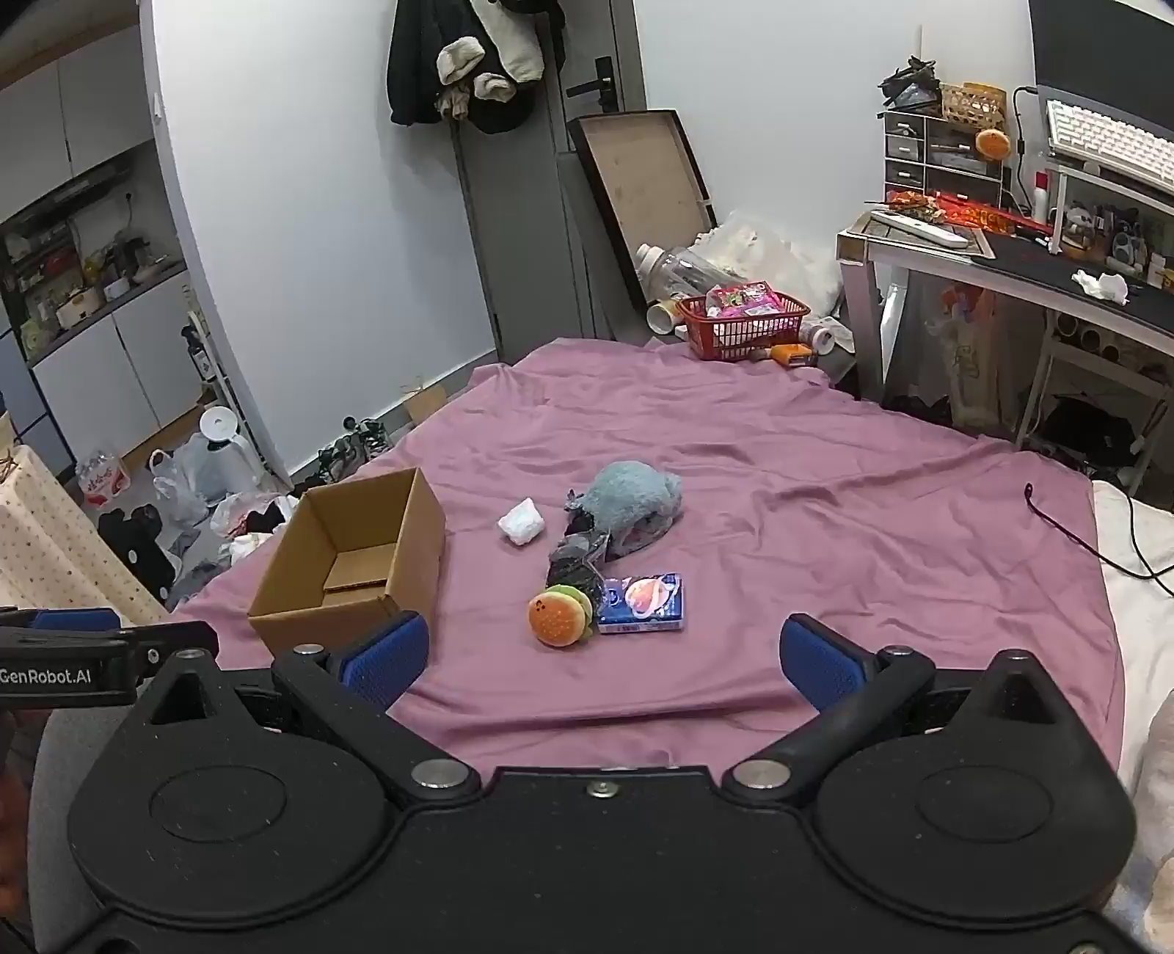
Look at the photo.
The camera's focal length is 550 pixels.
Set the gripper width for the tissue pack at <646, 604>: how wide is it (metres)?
Something like 0.068 m.

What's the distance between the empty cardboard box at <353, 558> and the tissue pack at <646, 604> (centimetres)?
The distance is about 35.5 cm.

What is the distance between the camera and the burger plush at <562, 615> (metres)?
I'd estimate 0.429 m.

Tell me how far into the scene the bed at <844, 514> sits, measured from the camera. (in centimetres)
Somewhere near 51.4 cm.

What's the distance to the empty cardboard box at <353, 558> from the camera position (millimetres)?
587 mm.

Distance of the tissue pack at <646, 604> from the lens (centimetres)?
Around 44.6 cm.

